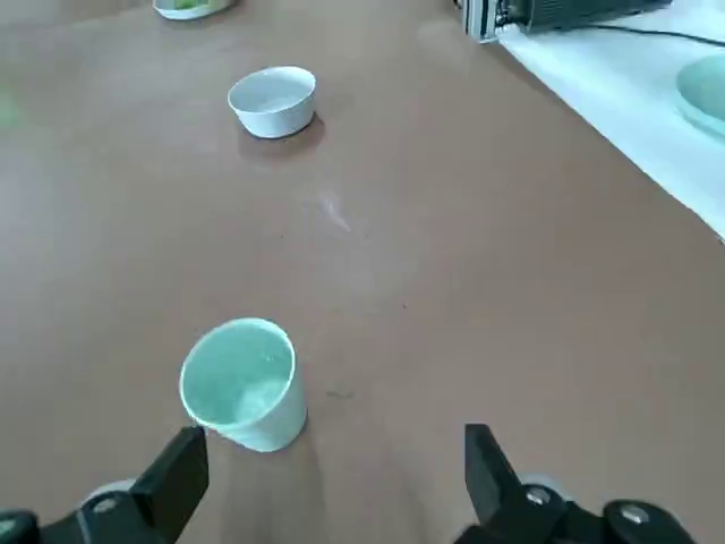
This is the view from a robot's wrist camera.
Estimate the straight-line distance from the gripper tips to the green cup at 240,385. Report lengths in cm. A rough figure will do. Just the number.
21

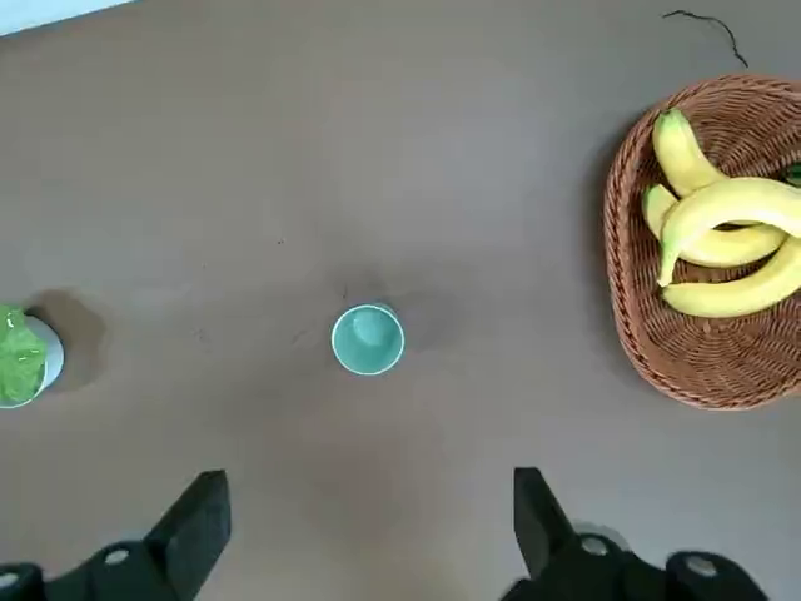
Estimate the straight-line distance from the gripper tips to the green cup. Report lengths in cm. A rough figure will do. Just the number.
44

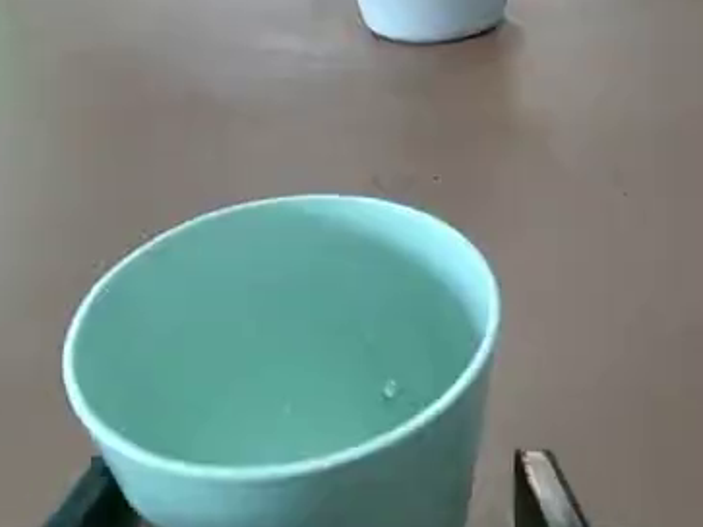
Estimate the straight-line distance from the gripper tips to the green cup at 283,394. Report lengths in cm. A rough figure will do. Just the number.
2

